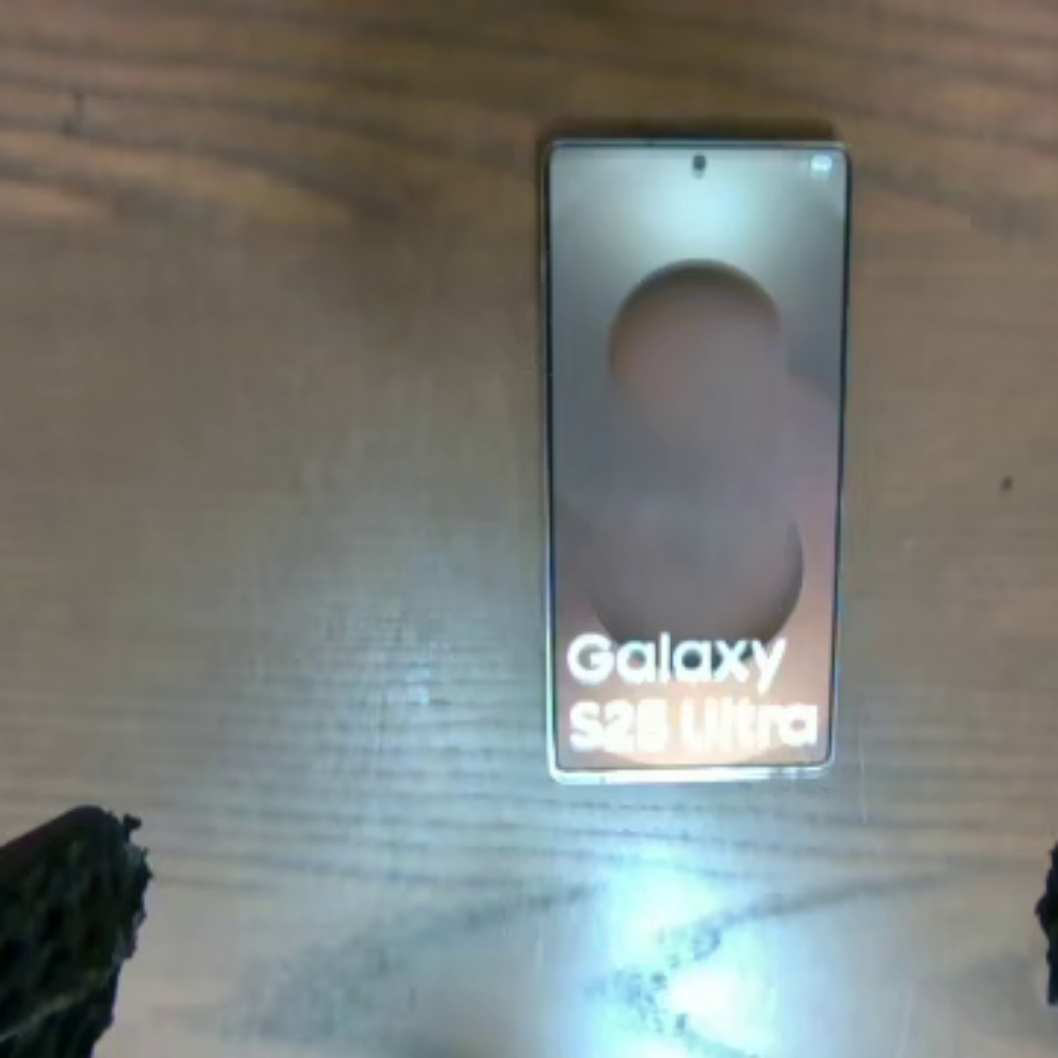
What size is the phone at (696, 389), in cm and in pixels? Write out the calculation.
True size ≈ 16.3 cm
Opposite edges: (696, 139), (696, 777)
Size in the image = 777 − 139 = 638 px
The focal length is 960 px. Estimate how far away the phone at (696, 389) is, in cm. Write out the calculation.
Distance from the camera = focal length × true size ÷ size in the image = 960 × 16.3 ÷ 638 = 24.5 cm
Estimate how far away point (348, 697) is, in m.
0.26
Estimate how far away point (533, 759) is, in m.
0.26
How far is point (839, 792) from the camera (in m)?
0.27
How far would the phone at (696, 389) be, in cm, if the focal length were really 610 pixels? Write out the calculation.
Distance from the camera = focal length × true size ÷ size in the image = 610 × 16.3 ÷ 638 = 15.6 cm
